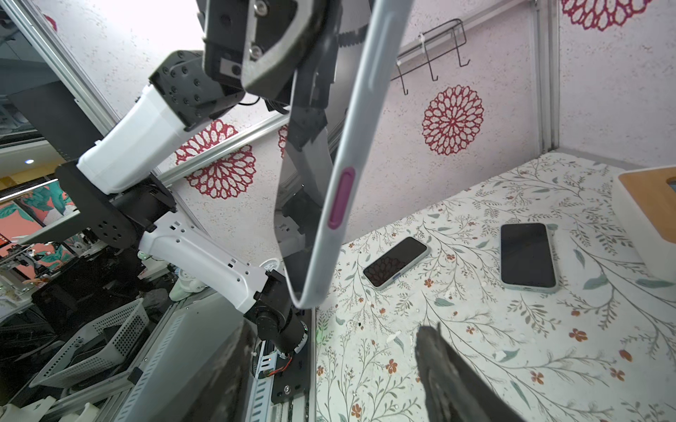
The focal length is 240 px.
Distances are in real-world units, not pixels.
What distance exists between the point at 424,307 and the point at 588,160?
1.700 feet

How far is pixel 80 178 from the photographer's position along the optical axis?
300 millimetres

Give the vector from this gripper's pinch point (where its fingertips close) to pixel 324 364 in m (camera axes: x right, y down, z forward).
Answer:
(-0.020, 0.217, 0.333)

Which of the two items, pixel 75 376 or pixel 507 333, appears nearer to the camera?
pixel 507 333

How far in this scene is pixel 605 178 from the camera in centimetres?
48.8

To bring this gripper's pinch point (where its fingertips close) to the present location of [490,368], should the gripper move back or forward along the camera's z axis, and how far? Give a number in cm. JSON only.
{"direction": "forward", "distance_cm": 22.6}

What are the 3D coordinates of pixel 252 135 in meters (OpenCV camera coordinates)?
(-0.213, -0.170, 0.609)

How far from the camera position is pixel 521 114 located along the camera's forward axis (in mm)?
660

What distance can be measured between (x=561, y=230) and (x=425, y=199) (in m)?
0.343

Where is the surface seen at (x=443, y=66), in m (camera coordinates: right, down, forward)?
(0.272, -0.330, 0.594)

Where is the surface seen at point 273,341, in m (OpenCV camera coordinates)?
(-0.114, 0.232, 0.435)

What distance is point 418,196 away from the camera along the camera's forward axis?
740 millimetres

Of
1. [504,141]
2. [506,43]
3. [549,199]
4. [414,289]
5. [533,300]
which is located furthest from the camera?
[504,141]

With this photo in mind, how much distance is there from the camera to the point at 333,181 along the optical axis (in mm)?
86

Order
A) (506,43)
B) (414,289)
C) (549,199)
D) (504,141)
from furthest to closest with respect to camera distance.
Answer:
1. (504,141)
2. (506,43)
3. (549,199)
4. (414,289)

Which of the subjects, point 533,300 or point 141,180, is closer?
point 141,180

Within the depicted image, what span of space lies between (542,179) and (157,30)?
94.2 cm

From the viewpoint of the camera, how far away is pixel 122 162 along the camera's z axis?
0.973 ft

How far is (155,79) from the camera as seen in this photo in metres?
0.243

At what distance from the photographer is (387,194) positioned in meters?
0.731

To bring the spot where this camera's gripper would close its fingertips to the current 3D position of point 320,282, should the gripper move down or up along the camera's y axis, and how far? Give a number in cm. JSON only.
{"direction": "up", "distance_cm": 2.1}

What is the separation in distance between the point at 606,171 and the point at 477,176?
0.264m

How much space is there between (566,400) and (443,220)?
1.229ft

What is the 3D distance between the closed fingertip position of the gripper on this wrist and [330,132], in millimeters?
79

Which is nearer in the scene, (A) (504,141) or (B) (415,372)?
(B) (415,372)

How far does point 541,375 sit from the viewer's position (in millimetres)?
293

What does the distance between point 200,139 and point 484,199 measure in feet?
2.449
